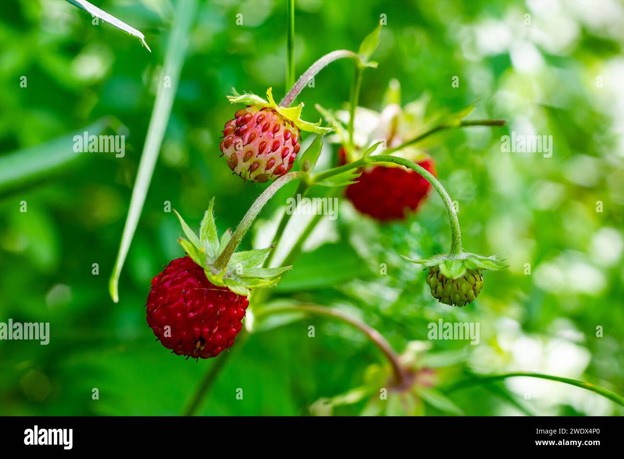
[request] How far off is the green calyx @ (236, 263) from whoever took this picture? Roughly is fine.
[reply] ~4 inches
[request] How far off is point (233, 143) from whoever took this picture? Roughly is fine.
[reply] ~4 inches
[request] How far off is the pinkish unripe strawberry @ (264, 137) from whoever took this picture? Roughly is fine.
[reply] ~4 inches
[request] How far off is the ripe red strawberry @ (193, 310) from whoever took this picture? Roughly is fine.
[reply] ~4 inches
